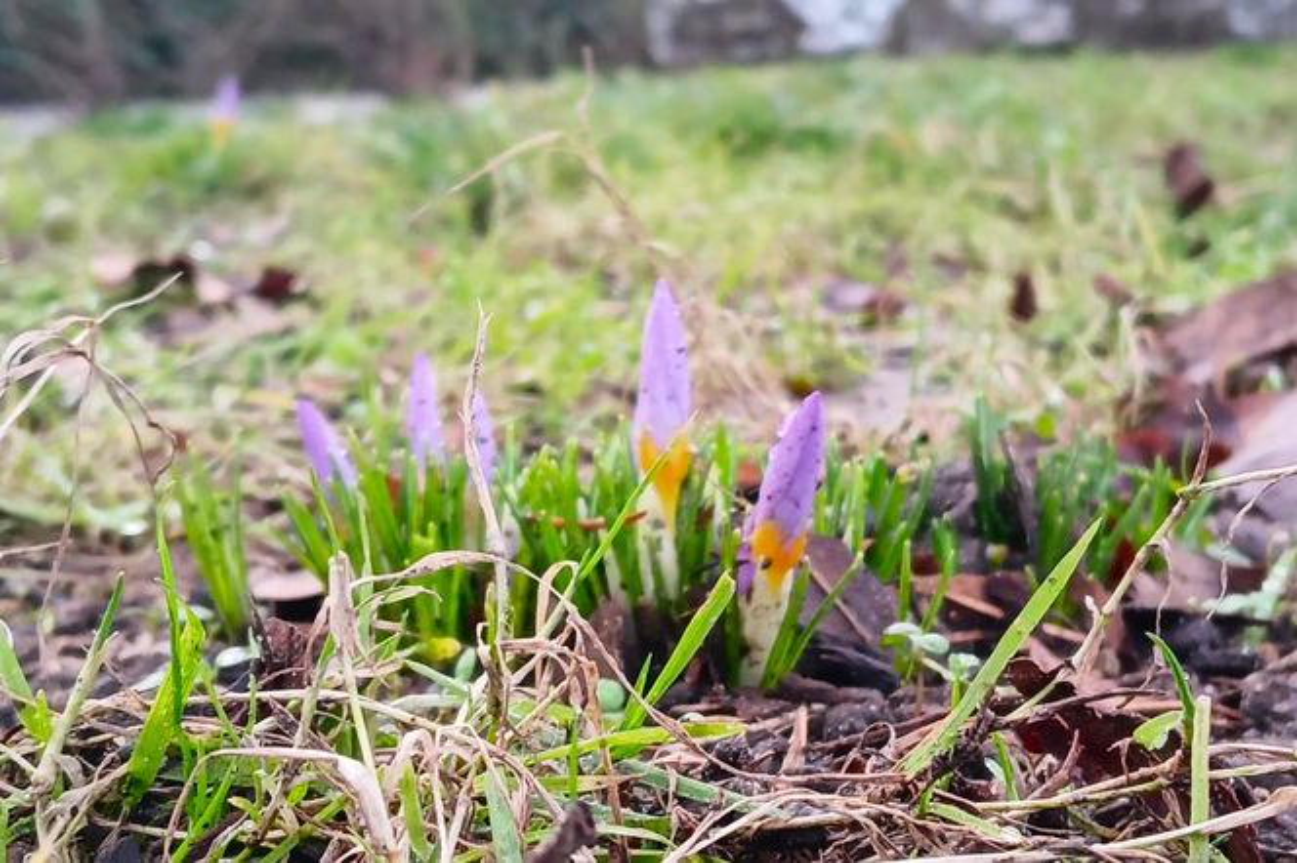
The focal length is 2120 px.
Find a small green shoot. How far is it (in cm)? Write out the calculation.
Pixel: (999, 658)
Opposite edges: (913, 776), (1100, 522)
Span in the image = √((1100 − 913)² + (776 − 522)²) = 315 px
Actual span ≈ 5.7 cm
Depth = focal length × actual span / span in the image = 2120 × 5.7 / 315 = 38.4 cm
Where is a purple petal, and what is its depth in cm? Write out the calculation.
Pixel: (788, 481)
Opposite edges: (747, 590), (819, 395)
Span in the image = √((819 − 747)² + (590 − 395)²) = 208 px
Actual span ≈ 4.2 cm
Depth = focal length × actual span / span in the image = 2120 × 4.2 / 208 = 42.8 cm
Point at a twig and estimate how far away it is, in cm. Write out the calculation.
Pixel: (1141, 559)
Opposite edges: (1077, 674), (1210, 420)
Span in the image = √((1210 − 1077)² + (674 − 420)²) = 287 px
Actual span ≈ 5.3 cm
Depth = focal length × actual span / span in the image = 2120 × 5.3 / 287 = 39.1 cm
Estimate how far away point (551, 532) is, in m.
0.450
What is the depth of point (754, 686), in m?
0.457
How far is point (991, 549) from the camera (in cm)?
51.0
